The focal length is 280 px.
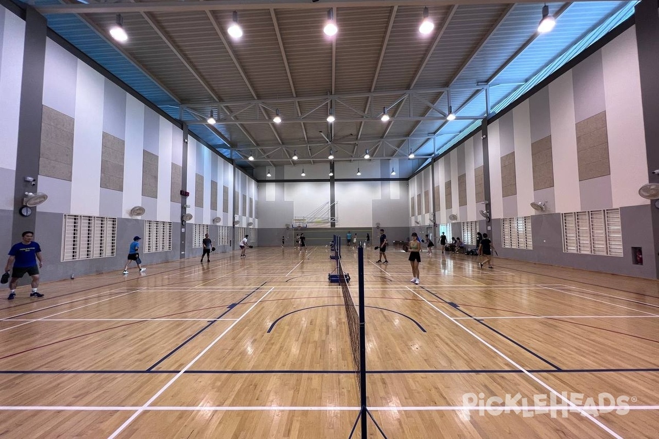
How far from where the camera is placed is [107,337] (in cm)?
487

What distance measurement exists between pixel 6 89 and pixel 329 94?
1334 centimetres

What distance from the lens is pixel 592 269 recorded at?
11.5 metres

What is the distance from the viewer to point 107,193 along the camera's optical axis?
1256 cm

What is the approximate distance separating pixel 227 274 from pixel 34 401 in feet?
31.0

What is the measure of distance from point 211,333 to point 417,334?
3605 millimetres

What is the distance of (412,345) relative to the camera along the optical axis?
439 centimetres

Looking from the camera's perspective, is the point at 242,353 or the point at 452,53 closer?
the point at 242,353

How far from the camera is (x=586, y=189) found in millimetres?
11594

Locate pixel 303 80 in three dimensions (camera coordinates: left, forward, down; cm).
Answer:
(137, 1520, -749)

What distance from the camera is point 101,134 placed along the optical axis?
1209cm

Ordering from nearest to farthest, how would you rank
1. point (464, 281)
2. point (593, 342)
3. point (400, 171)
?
point (593, 342) < point (464, 281) < point (400, 171)

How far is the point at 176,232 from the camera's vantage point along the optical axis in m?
18.1

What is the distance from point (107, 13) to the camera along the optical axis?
9.80 m

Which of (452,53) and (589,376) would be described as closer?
(589,376)

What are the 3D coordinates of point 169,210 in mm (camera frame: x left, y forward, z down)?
(9738, 17250, -553)

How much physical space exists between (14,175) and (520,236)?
71.5ft

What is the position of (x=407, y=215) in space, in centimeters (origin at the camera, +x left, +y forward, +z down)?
(-995, 3619, -46)

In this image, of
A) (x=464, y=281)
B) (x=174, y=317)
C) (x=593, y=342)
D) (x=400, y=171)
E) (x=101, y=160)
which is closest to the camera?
(x=593, y=342)

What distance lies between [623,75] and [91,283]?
65.6 feet

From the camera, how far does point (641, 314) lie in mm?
5762

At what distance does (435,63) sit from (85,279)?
710 inches

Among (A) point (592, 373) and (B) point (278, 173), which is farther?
(B) point (278, 173)
